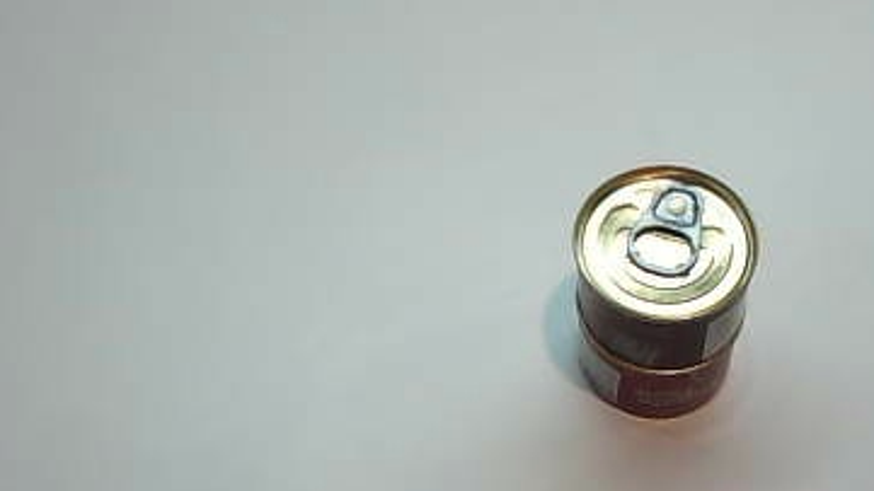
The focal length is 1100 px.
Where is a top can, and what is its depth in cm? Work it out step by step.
Position in the image: (667, 243)
Endpoints: (575, 243), (756, 243)
Size in the image = 756 - 575 = 181 px
Real size ~ 5.3 cm
Depth = focal length * real size / size in the image = 1100 * 5.3 / 181 = 32.2 cm
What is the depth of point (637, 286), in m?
0.320
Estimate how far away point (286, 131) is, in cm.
45.3
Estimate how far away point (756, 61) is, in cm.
45.2
